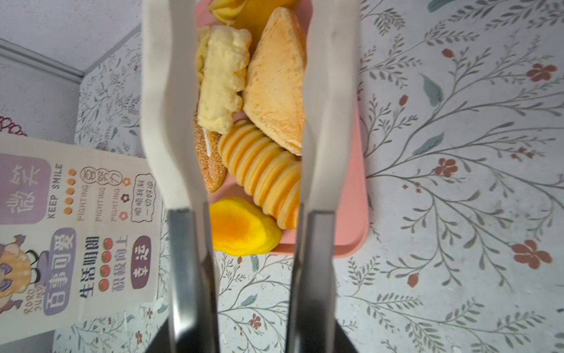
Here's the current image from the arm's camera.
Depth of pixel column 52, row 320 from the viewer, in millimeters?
Approx. 290mm
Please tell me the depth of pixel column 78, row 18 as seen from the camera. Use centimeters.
Approx. 56.3cm
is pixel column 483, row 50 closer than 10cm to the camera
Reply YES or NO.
NO
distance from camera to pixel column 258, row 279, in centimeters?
Approx. 33.2cm
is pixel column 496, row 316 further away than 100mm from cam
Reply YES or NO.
YES
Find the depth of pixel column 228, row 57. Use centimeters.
Approx. 26.6cm
